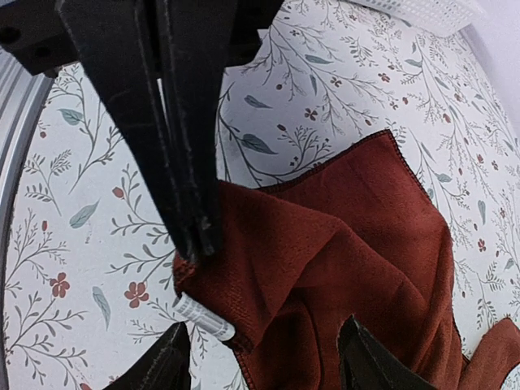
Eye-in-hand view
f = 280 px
Input: Determine the left-right offset of the white care label from the fingertips.
Output: 2.5 cm left
Input: With respect to the gripper, is the towel seen at (289,278) located on the left or on the right?
Output: Right
Input: Moving forward 1.3 cm along where it's aimed, does the hand stay short of the towel seen at (289,278)?
Output: Yes
Input: Tell me how far into the scene the white care label sits, measured from the camera.
Output: ~8.5 cm
